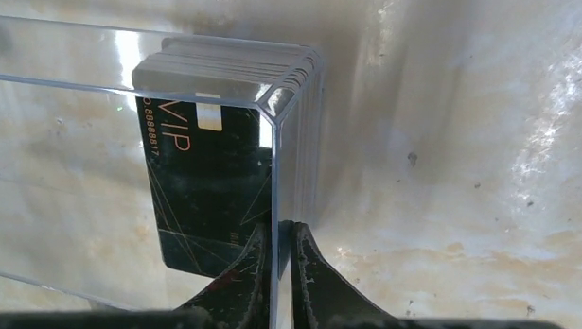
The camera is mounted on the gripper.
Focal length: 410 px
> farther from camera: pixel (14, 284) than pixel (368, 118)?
yes
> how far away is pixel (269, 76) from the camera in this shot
That's 0.126 metres.
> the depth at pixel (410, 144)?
0.155 metres from the camera.
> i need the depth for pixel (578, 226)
Somewhere near 0.145 metres.
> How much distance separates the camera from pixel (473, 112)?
Its depth is about 0.141 metres.
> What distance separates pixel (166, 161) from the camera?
0.142 metres from the camera.
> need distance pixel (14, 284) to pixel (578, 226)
About 0.411 metres, straight-line.
